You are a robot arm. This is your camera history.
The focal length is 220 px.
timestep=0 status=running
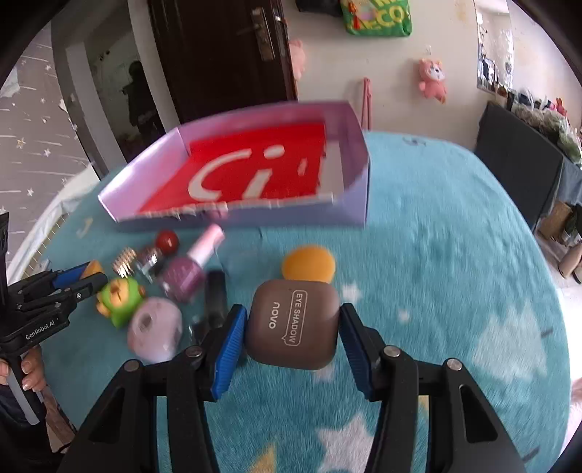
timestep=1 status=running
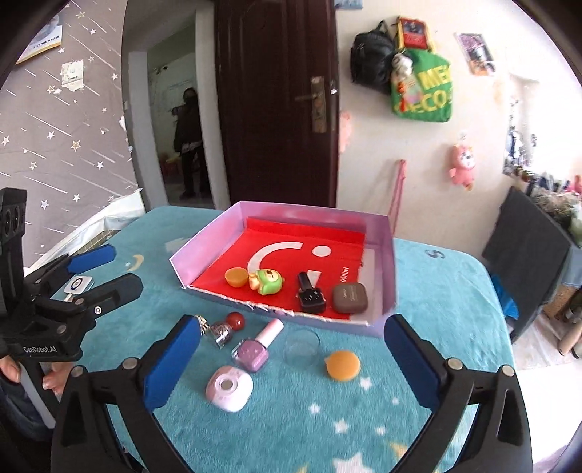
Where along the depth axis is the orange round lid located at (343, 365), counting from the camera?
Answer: 0.217 metres
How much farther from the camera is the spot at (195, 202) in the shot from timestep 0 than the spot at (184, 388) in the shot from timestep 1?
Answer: 0.052 metres
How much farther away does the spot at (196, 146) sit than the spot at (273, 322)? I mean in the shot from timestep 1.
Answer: 2.093 metres
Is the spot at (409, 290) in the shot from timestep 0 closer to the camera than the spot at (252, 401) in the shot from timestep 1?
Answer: Yes
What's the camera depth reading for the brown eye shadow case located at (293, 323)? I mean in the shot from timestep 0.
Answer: 0.106 metres
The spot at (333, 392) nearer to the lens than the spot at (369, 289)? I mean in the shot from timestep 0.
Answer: Yes
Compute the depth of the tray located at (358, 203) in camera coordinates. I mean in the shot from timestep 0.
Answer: 0.170 metres
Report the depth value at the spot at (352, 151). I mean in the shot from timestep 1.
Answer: 1.146 metres
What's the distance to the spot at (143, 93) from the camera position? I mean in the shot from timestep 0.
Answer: 1.620 metres
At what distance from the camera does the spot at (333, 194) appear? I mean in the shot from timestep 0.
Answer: 0.229 metres
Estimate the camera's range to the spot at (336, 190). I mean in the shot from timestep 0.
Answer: 0.233 metres
